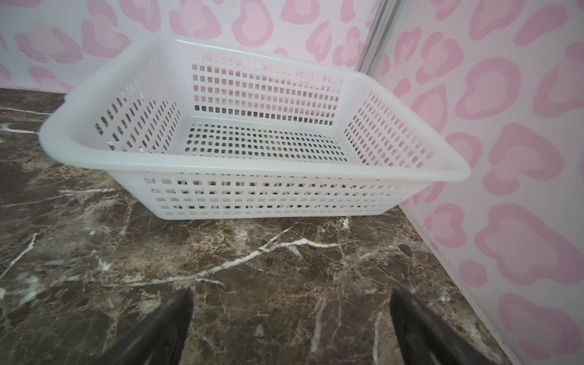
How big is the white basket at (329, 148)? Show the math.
Actual span ≈ 32.2 cm
Opposite edges: (59, 108), (460, 180)
Span in the image = √((460 − 59)² + (180 − 108)²) = 407 px
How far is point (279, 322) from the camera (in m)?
0.172
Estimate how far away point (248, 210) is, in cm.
20.7
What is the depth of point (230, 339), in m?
0.157
